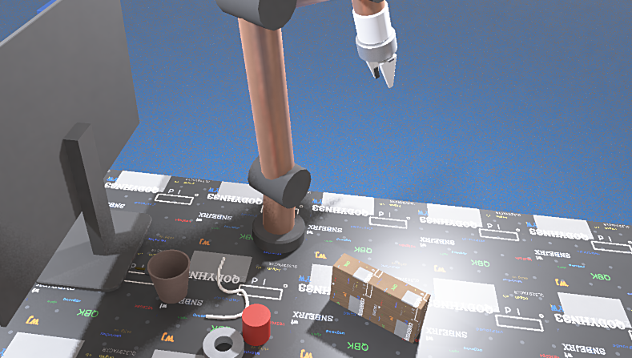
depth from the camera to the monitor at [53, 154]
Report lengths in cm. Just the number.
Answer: 91.1
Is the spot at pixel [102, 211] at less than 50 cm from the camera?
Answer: no
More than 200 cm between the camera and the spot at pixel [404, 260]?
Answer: no
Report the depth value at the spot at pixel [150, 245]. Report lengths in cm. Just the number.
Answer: 114.1
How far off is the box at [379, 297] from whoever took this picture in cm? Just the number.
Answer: 97.1
